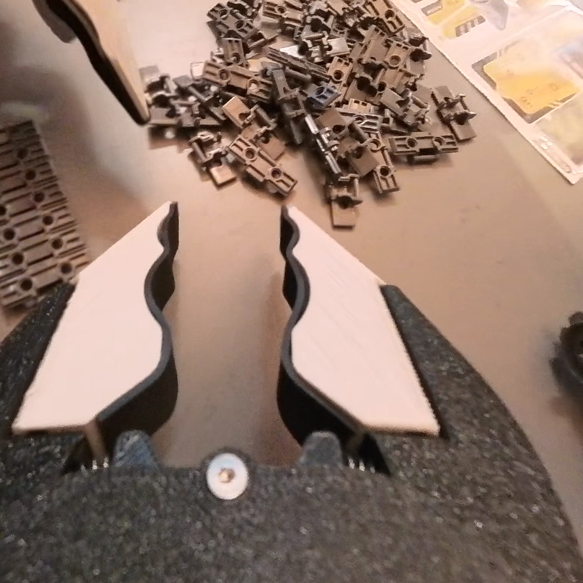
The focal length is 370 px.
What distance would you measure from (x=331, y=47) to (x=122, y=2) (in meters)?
0.126

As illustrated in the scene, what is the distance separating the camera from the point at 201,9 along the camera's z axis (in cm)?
19.4

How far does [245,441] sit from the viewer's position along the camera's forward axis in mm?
153

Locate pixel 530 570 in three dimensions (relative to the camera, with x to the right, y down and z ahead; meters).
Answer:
(0.029, 0.034, 0.057)

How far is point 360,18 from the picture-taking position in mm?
202

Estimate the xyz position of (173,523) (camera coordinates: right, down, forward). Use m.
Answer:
(-0.016, 0.029, 0.050)

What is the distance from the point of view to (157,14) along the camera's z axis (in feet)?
0.609

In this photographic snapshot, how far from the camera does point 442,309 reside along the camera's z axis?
19.0cm

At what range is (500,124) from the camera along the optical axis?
0.229m

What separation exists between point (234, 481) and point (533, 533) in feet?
0.136

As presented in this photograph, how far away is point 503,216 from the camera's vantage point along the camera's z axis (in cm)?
21.3

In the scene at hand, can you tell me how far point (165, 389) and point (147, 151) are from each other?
13.9 centimetres

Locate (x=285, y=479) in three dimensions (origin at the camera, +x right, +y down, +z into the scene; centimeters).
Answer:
(-0.2, 2.6, 5.6)

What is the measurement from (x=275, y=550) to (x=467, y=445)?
0.037 m

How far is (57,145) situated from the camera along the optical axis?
155mm

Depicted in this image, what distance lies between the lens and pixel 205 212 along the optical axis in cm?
16.8
